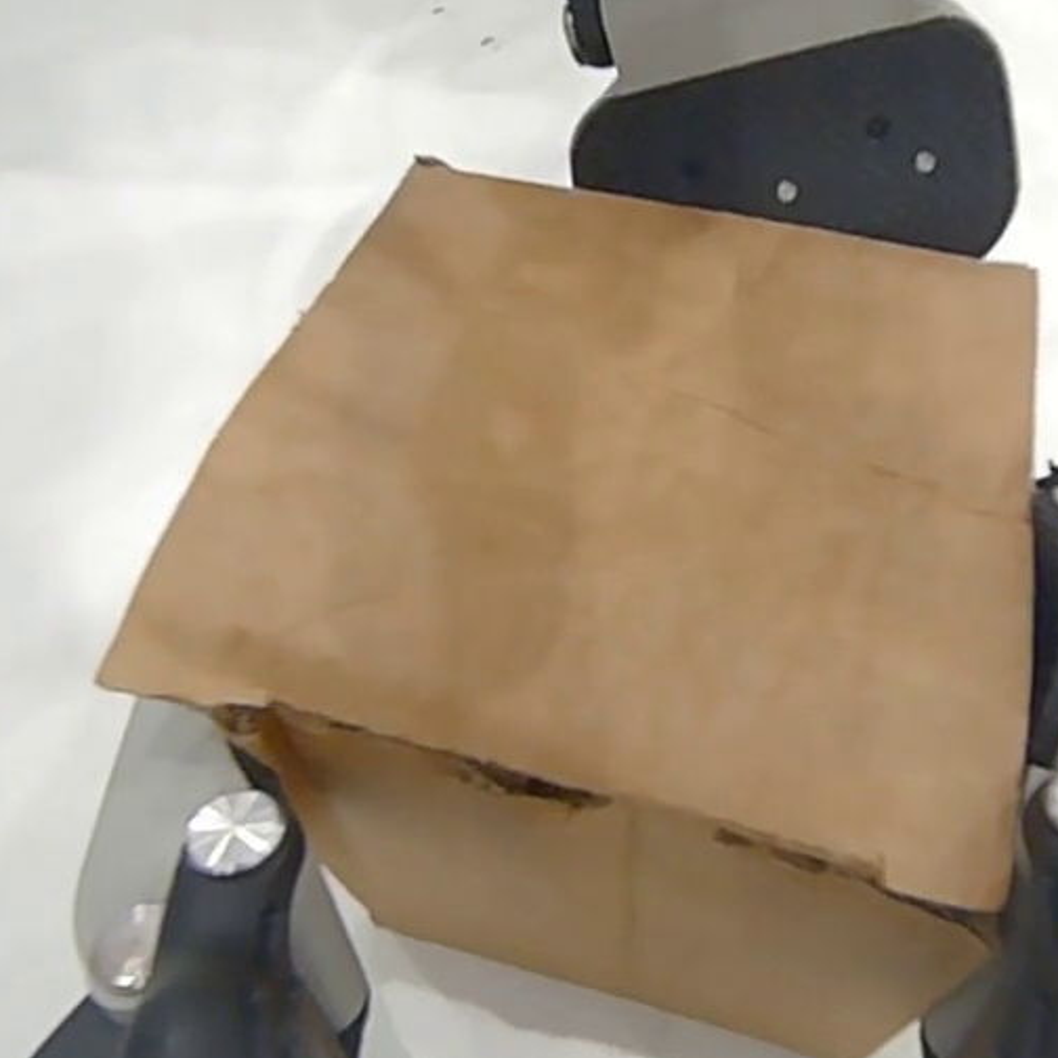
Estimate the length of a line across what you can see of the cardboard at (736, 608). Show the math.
Physical size ≈ 8.0 cm
Edges: (210, 449), (1026, 696)
Apparent size = sqrt((1026 - 210)^2 + (696 - 449)^2) = 853 px
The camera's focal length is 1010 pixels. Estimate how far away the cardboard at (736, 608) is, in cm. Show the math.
Distance = focal length * physical size / apparent size = 1010 * 8.0 / 853 = 9.5 cm
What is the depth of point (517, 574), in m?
0.09
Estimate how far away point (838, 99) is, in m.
0.13
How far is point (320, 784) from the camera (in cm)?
9.8
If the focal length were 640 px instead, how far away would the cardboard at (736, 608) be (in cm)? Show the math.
Distance = focal length * physical size / apparent size = 640 * 8.0 / 853 = 6.0 cm
